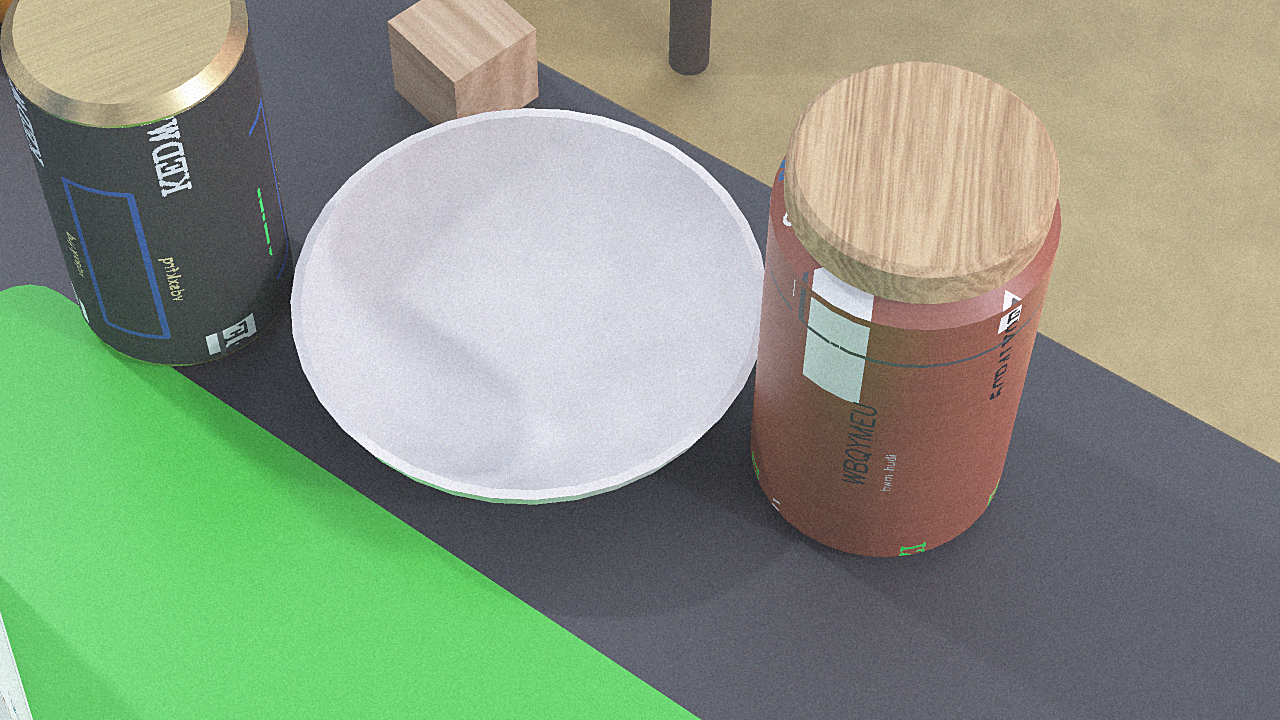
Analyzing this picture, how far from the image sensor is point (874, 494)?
0.688 metres

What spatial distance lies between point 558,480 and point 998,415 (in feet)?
0.427

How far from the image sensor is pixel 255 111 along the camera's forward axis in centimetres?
69.4

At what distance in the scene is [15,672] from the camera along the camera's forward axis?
684 millimetres

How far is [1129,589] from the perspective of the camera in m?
0.718

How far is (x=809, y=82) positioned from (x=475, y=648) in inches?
42.05

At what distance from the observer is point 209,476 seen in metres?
0.736

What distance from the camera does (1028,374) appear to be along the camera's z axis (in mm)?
759

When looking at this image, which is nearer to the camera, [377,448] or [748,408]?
[377,448]

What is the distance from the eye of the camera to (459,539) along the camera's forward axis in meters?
0.726

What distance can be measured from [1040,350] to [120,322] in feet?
0.901

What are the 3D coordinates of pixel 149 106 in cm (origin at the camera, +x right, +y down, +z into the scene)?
(-12.8, -6.6, 65.8)

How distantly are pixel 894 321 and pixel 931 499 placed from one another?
8.8cm

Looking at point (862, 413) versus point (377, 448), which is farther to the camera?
point (377, 448)

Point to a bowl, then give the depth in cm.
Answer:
[528, 305], 76.6 cm

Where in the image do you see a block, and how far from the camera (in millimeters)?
(463, 58), 782 millimeters

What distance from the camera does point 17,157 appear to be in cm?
80.1

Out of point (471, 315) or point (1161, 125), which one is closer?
point (471, 315)

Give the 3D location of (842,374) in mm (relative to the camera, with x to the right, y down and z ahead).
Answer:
(52, 4, 646)
